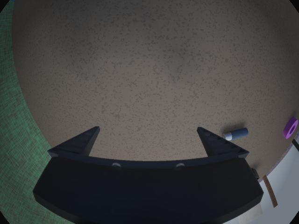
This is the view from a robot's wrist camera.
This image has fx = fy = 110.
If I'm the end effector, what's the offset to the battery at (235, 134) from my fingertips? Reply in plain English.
It's 5.4 inches to the right, 1.3 inches down and 0.9 inches forward.

